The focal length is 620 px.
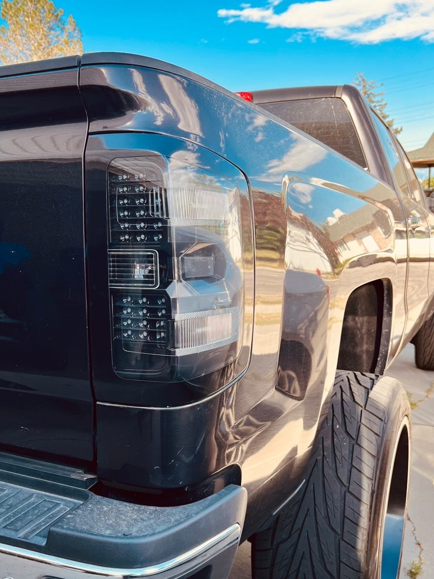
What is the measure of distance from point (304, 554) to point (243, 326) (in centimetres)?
86

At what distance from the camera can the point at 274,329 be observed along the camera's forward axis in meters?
1.47

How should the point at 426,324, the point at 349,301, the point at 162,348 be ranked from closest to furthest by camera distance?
the point at 162,348 → the point at 349,301 → the point at 426,324

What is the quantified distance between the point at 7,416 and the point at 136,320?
0.41 meters

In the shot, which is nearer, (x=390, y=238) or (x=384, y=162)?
(x=390, y=238)

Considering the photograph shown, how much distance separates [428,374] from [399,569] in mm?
3712

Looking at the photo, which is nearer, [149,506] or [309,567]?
[149,506]

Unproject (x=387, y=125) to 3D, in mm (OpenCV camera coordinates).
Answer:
(993, -956, 3715)

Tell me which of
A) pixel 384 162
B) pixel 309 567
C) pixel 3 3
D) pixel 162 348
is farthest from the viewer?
pixel 3 3

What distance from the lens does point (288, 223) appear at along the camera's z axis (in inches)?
61.6

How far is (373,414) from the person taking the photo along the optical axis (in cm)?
197

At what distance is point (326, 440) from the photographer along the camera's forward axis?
1887 mm

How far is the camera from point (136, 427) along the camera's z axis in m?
1.23

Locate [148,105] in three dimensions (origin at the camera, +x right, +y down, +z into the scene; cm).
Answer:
(-13, -36, 122)

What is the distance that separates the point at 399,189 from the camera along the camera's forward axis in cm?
343

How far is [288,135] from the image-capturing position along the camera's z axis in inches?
66.3

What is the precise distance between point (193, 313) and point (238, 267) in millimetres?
169

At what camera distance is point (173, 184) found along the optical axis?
120cm

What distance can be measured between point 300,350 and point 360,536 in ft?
1.98

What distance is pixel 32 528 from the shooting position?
3.80 feet

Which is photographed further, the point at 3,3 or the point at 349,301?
the point at 3,3

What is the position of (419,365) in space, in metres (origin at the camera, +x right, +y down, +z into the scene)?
(1.89, 0.71, 5.87)

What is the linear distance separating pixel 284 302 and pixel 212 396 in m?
0.36
